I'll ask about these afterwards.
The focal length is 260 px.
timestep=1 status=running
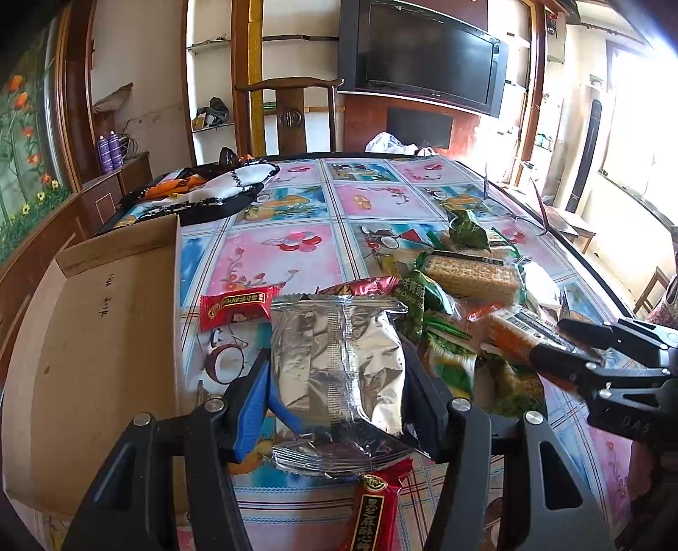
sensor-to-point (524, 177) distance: 169.1 centimetres
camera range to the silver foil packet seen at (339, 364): 9.8 centimetres
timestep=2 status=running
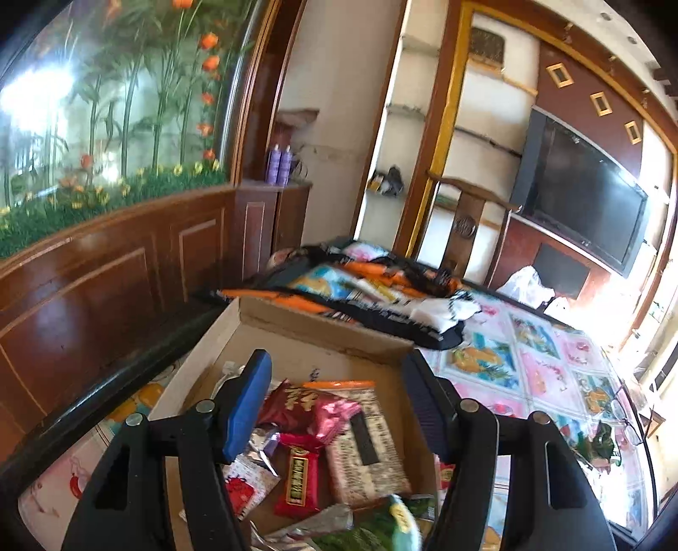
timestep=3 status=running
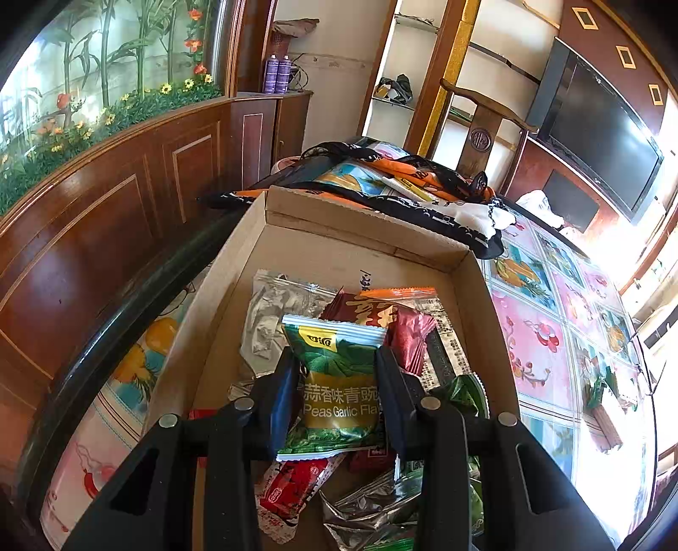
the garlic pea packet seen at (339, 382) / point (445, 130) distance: 152.1 centimetres
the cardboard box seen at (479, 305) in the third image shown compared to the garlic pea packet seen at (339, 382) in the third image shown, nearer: The garlic pea packet
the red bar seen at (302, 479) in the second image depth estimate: 14.1 centimetres
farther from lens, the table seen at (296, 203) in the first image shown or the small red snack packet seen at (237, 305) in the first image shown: The table
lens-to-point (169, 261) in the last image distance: 19.2 centimetres
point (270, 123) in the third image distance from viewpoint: 110.8 centimetres
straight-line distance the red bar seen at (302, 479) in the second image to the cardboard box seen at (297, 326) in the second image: 16.8 centimetres
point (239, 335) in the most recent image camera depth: 16.2 centimetres
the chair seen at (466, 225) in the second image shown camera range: 100.2 centimetres
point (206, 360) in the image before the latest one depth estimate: 21.5 centimetres
